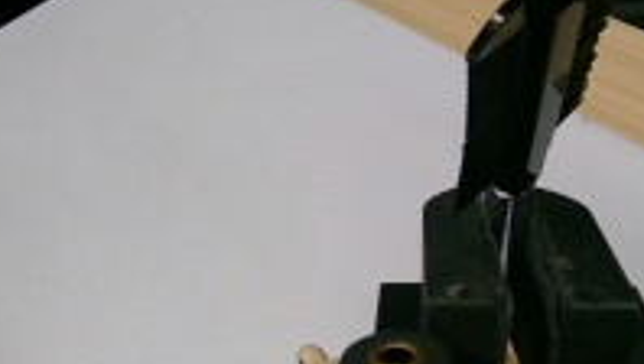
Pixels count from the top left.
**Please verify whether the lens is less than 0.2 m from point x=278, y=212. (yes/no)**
No

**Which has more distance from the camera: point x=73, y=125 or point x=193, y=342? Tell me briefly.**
Point x=73, y=125, it's more distant.

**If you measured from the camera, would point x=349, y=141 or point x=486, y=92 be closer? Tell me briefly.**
That would be point x=486, y=92.

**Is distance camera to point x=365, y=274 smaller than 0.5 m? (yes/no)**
Yes

